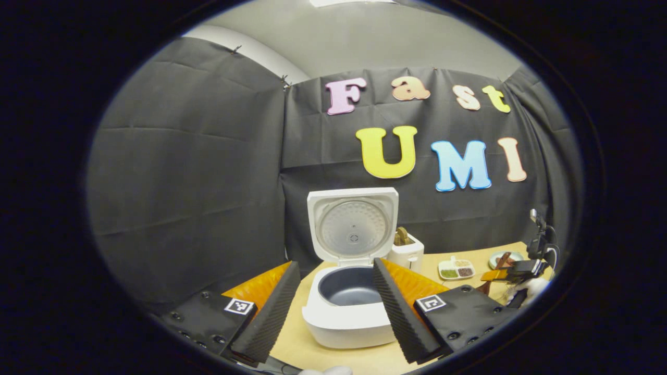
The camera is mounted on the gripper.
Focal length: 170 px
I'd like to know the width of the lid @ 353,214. 25.8 centimeters
